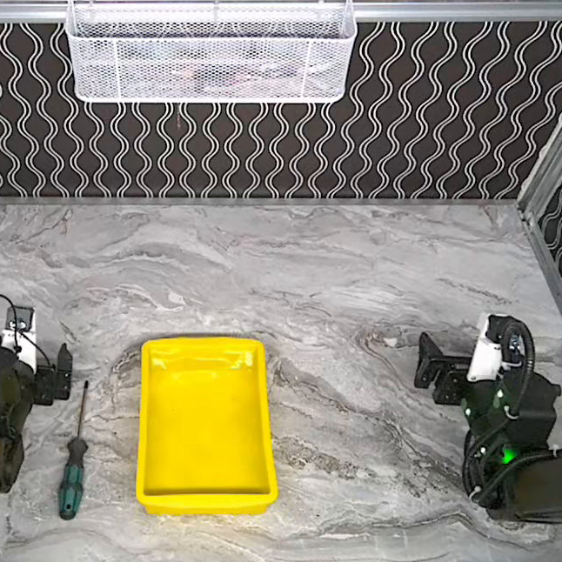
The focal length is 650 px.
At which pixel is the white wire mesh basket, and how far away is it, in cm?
(215, 51), 62.0 cm
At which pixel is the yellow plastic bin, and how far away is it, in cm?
(207, 436), 92.7 cm
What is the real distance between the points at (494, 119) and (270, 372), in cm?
59.6
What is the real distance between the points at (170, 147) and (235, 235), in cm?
20.0
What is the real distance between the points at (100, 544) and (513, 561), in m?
0.534
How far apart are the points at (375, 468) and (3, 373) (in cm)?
52.4
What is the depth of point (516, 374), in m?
0.738
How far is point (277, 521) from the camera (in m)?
0.862
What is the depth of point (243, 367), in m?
1.000
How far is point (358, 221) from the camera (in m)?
1.205
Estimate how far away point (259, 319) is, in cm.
106.8
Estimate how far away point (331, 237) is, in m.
1.182
